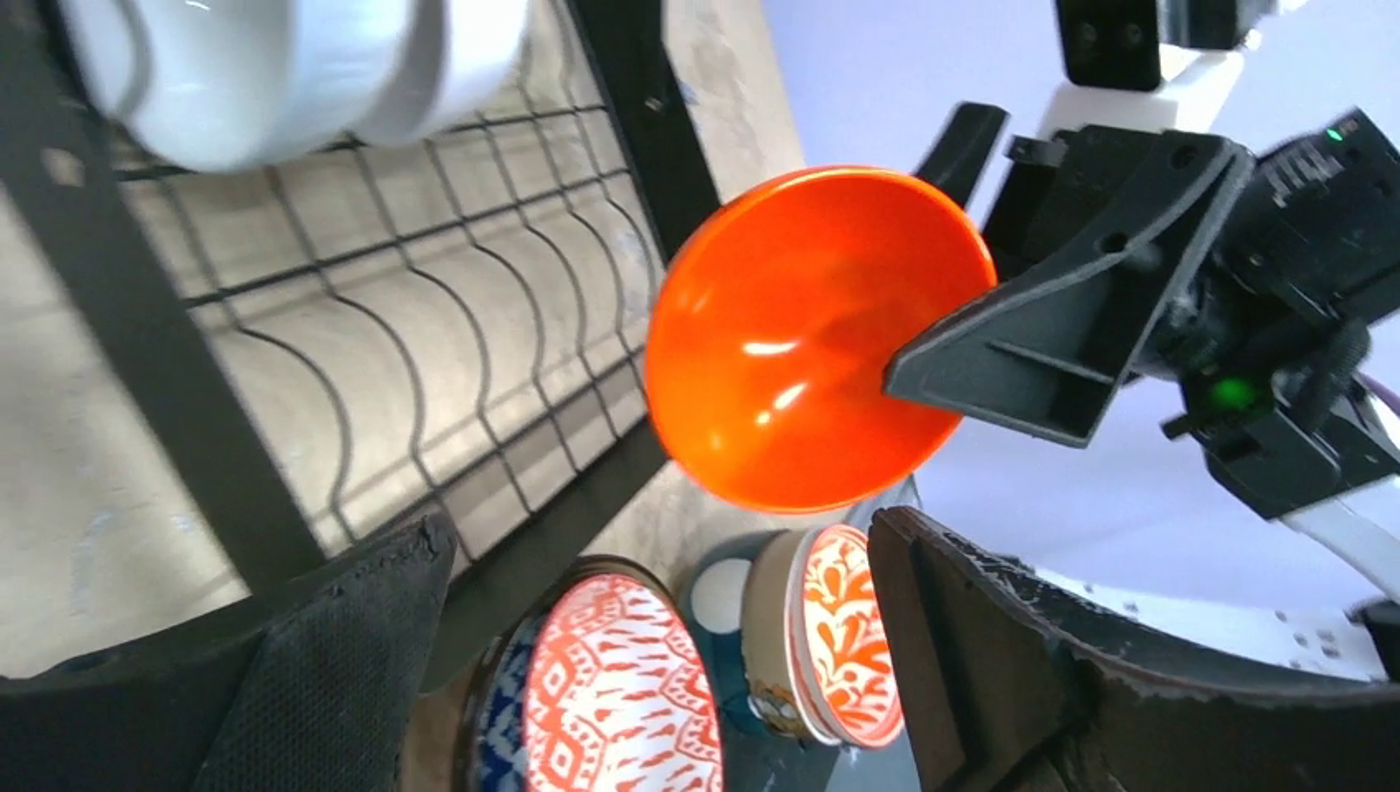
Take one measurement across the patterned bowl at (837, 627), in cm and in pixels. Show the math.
Actual size: about 10.9 cm
Opposite edges: (817, 532), (862, 745)
Size in pixels = sqrt((862 - 817)^2 + (745 - 532)^2) = 218 px
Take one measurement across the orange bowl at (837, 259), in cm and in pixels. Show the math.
Actual size: about 10.9 cm
Opposite edges: (767, 511), (859, 166)
Size in pixels = sqrt((859 - 767)^2 + (511 - 166)^2) = 357 px
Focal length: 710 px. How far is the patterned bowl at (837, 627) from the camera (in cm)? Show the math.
Distance = focal length * actual size / size in pixels = 710 * 10.9 / 218 = 35.5 cm
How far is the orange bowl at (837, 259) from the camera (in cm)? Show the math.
Distance = focal length * actual size / size in pixels = 710 * 10.9 / 357 = 21.7 cm
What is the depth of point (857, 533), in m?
0.403
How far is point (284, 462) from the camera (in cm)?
23.0
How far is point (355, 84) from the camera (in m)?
0.182
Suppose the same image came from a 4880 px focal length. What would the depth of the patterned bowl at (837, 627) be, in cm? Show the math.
Distance = focal length * actual size / size in pixels = 4880 * 10.9 / 218 = 244.0 cm
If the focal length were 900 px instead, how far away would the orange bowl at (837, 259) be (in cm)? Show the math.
Distance = focal length * actual size / size in pixels = 900 * 10.9 / 357 = 27.5 cm
